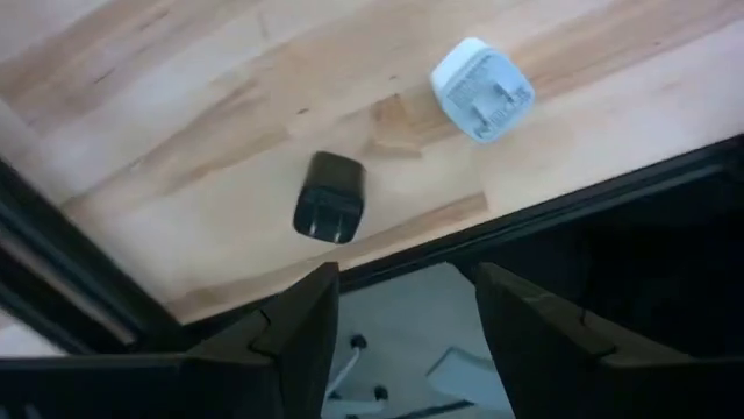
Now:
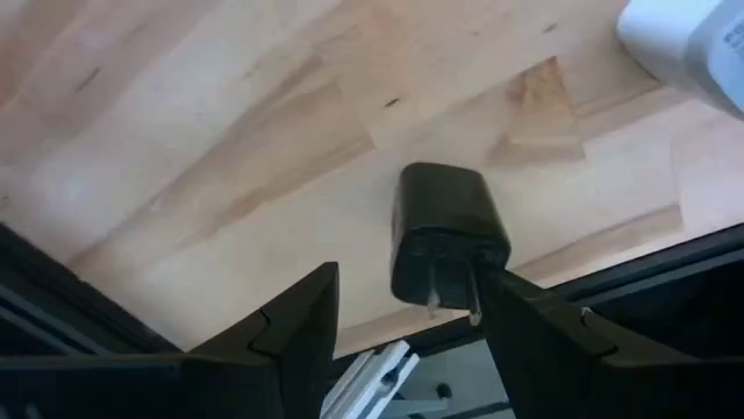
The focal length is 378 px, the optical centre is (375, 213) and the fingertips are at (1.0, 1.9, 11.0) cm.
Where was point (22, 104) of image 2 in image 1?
[51, 87]
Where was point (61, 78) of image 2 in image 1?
[84, 73]
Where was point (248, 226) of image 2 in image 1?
[201, 187]
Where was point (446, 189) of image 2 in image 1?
[336, 169]
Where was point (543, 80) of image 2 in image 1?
[392, 107]
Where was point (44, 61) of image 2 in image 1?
[75, 61]
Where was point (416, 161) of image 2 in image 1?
[318, 150]
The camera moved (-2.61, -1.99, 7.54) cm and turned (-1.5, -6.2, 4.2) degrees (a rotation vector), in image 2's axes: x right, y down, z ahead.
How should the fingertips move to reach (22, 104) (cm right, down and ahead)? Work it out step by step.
In image 1: (51, 87)
Lens distortion: small
Without the rotation = (51, 87) rotated by (1.5, 6.2, -4.2) degrees = (106, 108)
Parallax in x = 106 - 22 = 84 px
Pixels from centre = 106 - 375 = -269 px
Depth = (focal length * move right - pixels from centre * move ahead) / parallax = (378 * (-2.61) - (-269) * 7.54) / 84 = (-986.58 - (-2028.26)) / 84 = 1041.68 / 84 = 12.4 cm
Right of the camera = (x - centre x) * depth / focal length = (22 - 375) * 12.4 / 378 = -11.6 cm
Down from the camera = (y - centre y) * depth / focal length = (104 - 213) * 12.4 / 378 = -3.6 cm
Offset = (right, down, depth) - fingertips = (-11.6, -3.6, 12.4) - (1.0, 1.9, 11.0) = (-12.6, -5.5, 1.4) cm
Would closing now pinch that exact spot? no
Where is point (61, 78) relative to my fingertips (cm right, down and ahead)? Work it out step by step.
In image 1: (84, 73)
Lens distortion: small
Without the rotation = (84, 73) rotated by (1.5, 6.2, -4.2) degrees = (133, 91)
Parallax in x = 133 - 61 = 72 px
Pixels from centre = 133 - 375 = -242 px
Depth = (focal length * move right - pixels from centre * move ahead) / parallax = (378 * (-2.61) - (-242) * 7.54) / 72 = (-986.58 - (-1824.68)) / 72 = 838.1 / 72 = 11.6 cm
Right of the camera: about -9.8 cm
Down from the camera: about -4.2 cm
Offset = (right, down, depth) - fingertips = (-9.8, -4.2, 11.6) - (1.0, 1.9, 11.0) = (-10.8, -6.1, 0.6) cm
Would closing now pinch that exact spot? no
